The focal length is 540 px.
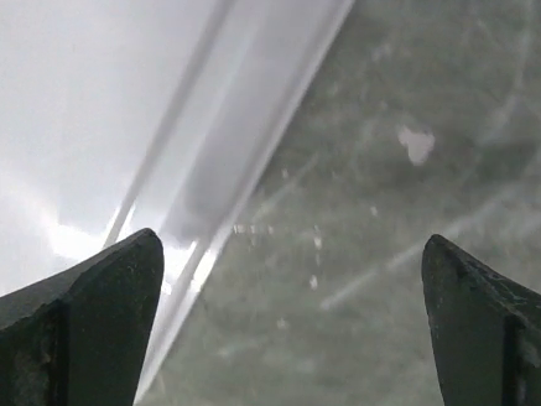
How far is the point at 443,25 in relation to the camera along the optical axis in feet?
0.533

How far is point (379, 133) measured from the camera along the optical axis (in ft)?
0.577

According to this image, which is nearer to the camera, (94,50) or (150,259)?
(150,259)

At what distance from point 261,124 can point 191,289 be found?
6.6 cm

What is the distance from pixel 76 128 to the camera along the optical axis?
17.1cm

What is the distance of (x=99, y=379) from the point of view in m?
0.109

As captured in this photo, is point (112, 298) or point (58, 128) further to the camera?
point (58, 128)

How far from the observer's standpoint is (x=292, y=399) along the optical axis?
0.214 metres

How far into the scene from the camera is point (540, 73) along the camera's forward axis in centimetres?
16.5

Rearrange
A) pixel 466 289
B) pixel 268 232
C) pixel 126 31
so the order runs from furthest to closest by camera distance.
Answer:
pixel 268 232
pixel 126 31
pixel 466 289

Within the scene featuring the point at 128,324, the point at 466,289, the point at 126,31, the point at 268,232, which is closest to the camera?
the point at 466,289

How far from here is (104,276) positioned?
11.1 centimetres

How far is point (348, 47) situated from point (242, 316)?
0.343 ft

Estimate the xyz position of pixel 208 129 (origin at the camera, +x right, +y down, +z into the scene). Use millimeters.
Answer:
(-19, -23, 169)

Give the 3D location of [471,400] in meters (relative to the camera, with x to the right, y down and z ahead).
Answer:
(0.039, 0.038, 0.102)

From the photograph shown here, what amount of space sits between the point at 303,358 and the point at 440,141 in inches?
3.81

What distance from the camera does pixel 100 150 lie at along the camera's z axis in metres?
0.173

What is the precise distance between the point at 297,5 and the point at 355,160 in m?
0.055

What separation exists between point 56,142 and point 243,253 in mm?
72

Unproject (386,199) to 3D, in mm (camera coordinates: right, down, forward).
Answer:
(41, -1, 183)

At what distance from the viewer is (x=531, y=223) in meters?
0.182

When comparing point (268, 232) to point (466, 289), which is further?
point (268, 232)

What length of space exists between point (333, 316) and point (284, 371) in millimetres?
31
